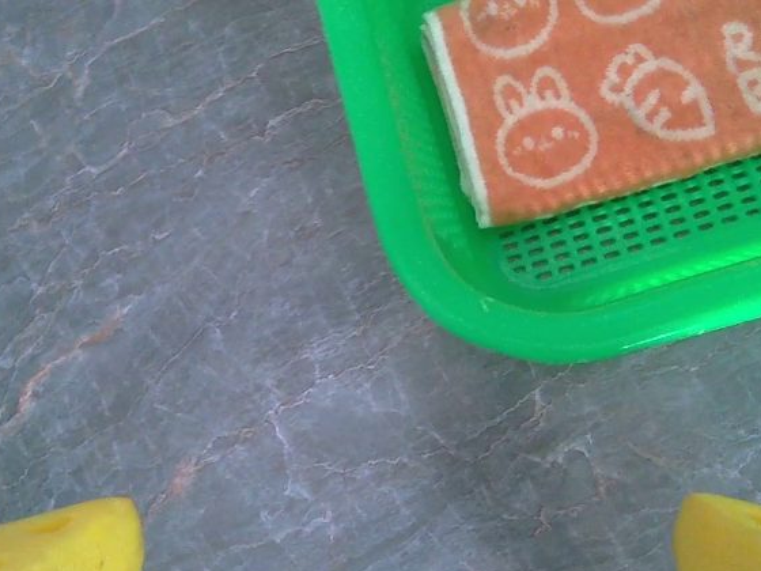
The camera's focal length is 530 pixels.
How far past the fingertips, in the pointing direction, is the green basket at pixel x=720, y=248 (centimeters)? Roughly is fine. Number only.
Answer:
18
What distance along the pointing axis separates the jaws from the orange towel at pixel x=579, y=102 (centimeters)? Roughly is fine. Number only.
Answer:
21
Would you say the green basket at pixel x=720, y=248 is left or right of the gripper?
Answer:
right
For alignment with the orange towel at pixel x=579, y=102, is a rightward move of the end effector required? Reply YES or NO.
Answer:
YES
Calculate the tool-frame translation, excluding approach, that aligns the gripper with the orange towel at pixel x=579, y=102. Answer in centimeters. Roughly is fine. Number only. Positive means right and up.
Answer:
9, 6
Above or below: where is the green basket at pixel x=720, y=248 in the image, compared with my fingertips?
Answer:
above
